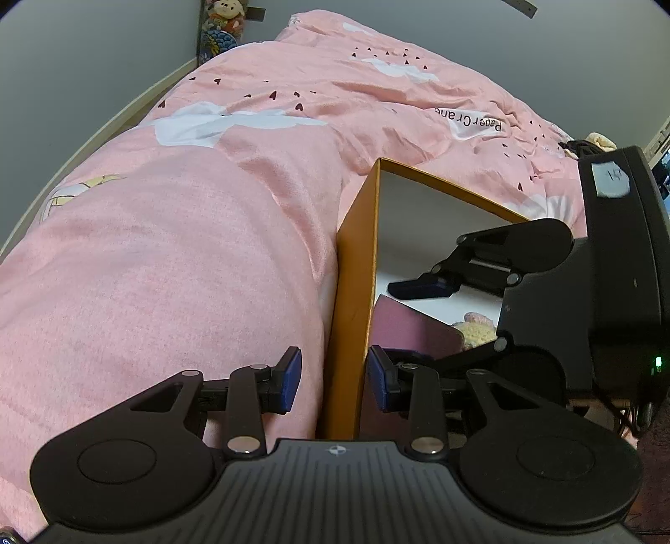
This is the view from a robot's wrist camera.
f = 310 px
Seen from the camera, of the spot at <593, 209> and the spot at <560, 70> the further one is the spot at <560, 70>.
Seen from the camera, of the spot at <383, 186> and the spot at <118, 292> the further one is the spot at <383, 186>.
Seen from the camera, of the spot at <74, 281> and the spot at <451, 262> the further one is the spot at <451, 262>.
